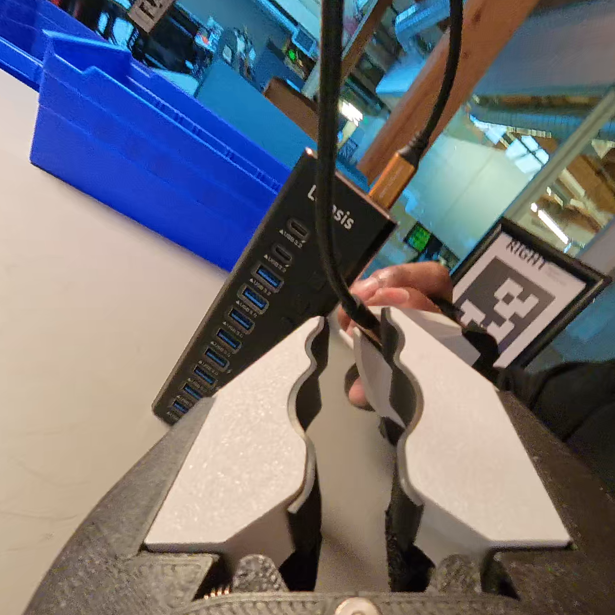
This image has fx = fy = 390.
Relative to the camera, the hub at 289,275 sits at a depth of 18.3 centimeters.
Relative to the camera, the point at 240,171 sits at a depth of 39.5 centimeters.
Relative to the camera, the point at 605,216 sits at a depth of 393.8 centimeters.
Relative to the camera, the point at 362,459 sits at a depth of 30.5 centimeters.
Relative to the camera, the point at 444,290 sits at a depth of 22.2 centimeters.
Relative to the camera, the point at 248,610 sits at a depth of 4.8 centimeters.
